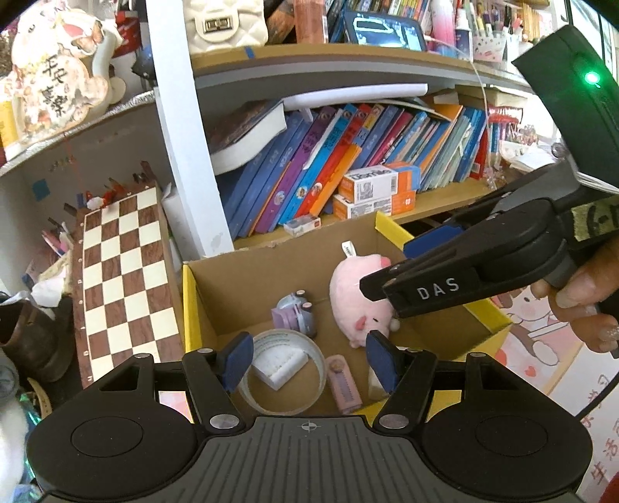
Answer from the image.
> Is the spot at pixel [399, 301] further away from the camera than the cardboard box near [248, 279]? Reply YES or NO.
NO
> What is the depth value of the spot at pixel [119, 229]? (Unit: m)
around 0.327 m
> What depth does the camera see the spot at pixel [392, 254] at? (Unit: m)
around 0.329 m
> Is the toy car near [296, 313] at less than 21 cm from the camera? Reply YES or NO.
NO
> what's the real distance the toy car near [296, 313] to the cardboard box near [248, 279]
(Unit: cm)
around 6.8 cm
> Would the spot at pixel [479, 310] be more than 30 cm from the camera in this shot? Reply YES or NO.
NO
